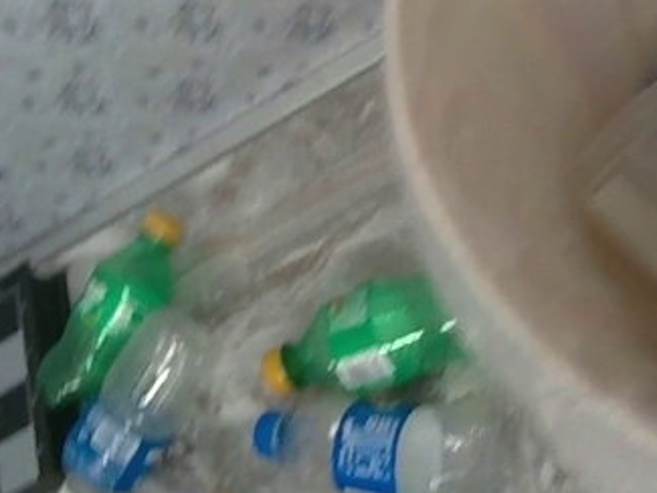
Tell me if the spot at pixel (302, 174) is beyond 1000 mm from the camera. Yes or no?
no
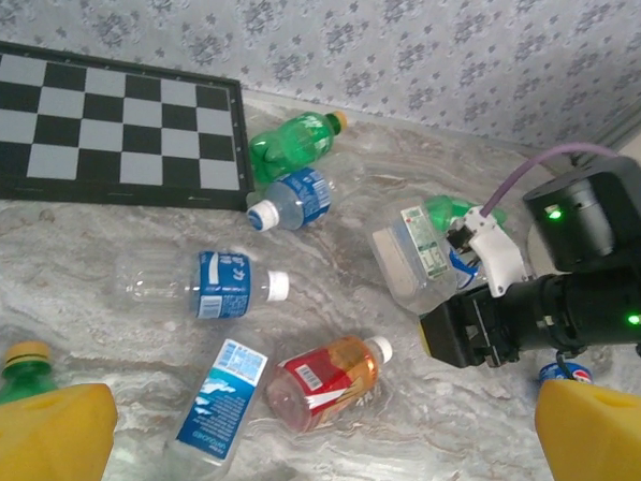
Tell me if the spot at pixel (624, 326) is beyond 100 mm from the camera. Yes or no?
yes
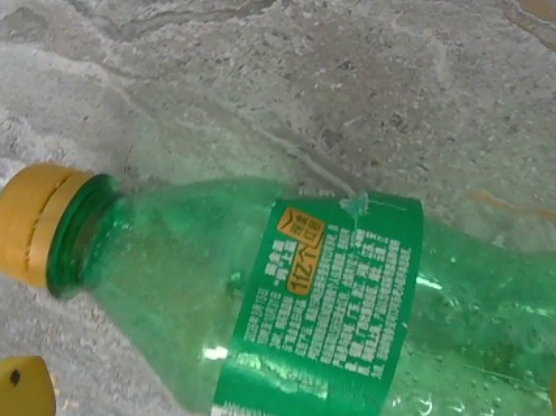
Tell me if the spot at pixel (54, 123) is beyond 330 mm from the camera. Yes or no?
no
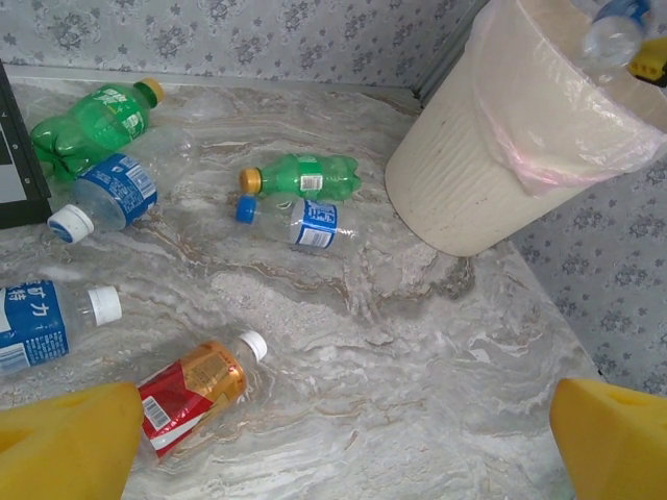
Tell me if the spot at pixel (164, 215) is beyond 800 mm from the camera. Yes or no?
no
